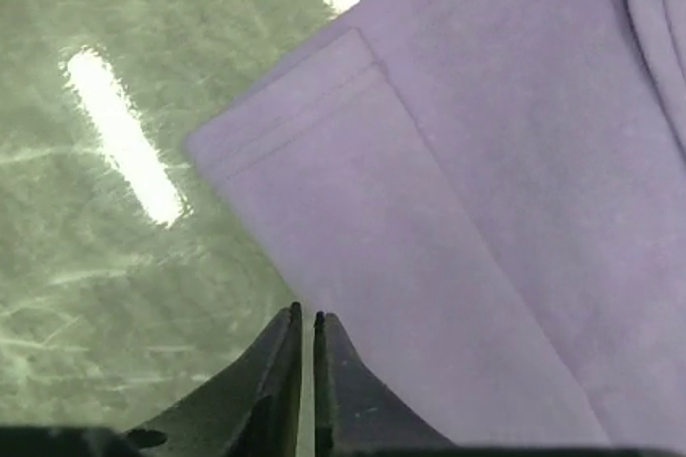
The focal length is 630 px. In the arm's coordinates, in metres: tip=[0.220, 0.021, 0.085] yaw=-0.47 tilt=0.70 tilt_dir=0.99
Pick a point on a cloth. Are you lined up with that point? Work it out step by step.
Cloth: pixel (552, 168)
Spot straight below the gripper: (297, 257)
Error right in the image ≈ 0.091 m
Error up in the image ≈ 0.033 m
Image right, in the arm's axes = (cos(yaw), sin(yaw)) = (cos(-0.47), sin(-0.47)) = (0.892, -0.453)
Image up, in the arm's axes = (-sin(yaw), cos(yaw)) = (0.453, 0.892)
Move = error right * image right + error up * image up = 0.091 * (0.892, -0.453) + 0.033 * (0.453, 0.892) = (0.096, -0.012) m
Goal = tip + move = (0.220, 0.021) + (0.096, -0.012) = (0.316, 0.009) m
Distance to move = sqrt(0.096^2 + (-0.012)^2) = 0.097 m
Lined up (within 0.02 m)? 0.097 >= 0.02, so no
